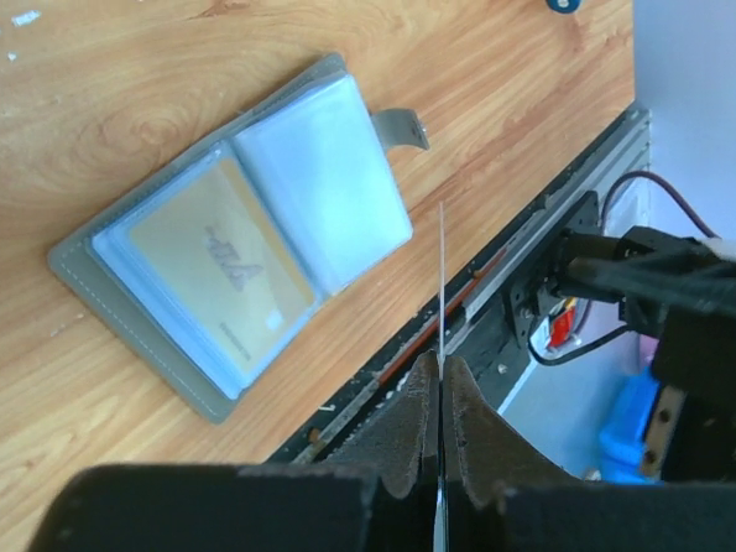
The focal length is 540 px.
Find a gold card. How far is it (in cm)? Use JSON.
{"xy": [208, 241], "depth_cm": 22.3}
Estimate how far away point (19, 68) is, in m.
0.170
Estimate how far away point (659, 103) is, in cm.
68.2
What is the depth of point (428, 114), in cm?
33.9
